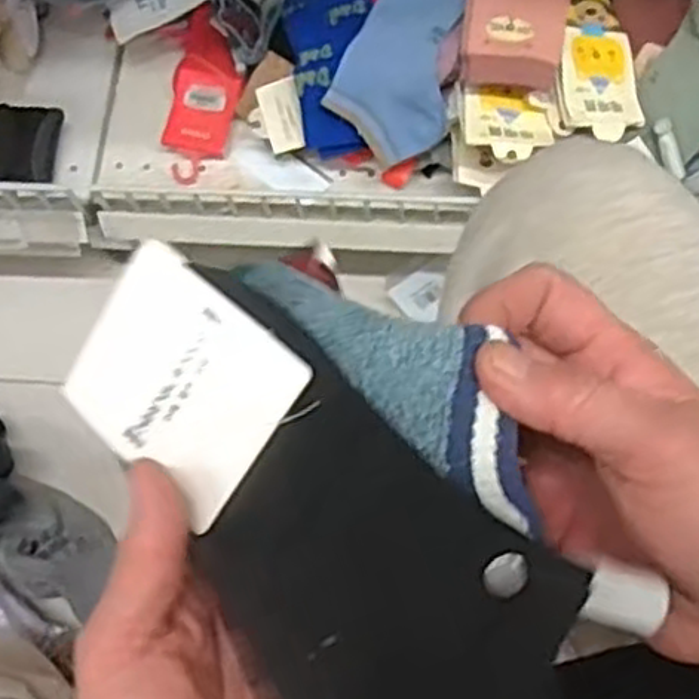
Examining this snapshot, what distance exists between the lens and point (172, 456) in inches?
12.11

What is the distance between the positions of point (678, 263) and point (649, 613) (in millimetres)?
187

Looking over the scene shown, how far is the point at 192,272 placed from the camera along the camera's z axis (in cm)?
31.0

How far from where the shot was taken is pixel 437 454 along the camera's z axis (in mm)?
274

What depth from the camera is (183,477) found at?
0.304 m

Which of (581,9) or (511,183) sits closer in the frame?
(511,183)

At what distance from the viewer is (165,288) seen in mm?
313

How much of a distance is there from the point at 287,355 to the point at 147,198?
560mm

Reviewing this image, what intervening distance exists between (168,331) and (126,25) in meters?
0.607

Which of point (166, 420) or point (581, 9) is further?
point (581, 9)

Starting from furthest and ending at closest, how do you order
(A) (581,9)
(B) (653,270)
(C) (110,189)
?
1. (C) (110,189)
2. (A) (581,9)
3. (B) (653,270)

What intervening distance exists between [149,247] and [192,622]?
0.121 meters

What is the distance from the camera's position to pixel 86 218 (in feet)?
2.744

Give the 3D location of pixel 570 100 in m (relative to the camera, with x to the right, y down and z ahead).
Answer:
(0.166, -0.187, 0.714)

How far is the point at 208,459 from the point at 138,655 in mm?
61

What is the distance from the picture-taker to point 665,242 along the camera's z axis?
398 millimetres

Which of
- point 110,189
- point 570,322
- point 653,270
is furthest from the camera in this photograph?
point 110,189

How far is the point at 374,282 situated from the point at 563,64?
0.904 feet

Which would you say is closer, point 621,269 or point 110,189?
point 621,269

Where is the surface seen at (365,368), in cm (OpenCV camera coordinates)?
(0.5, 0.6, 28.9)

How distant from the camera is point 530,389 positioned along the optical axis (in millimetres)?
271

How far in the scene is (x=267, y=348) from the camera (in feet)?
0.973

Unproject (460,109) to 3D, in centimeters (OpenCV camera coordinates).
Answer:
(8.4, -18.2, 72.1)
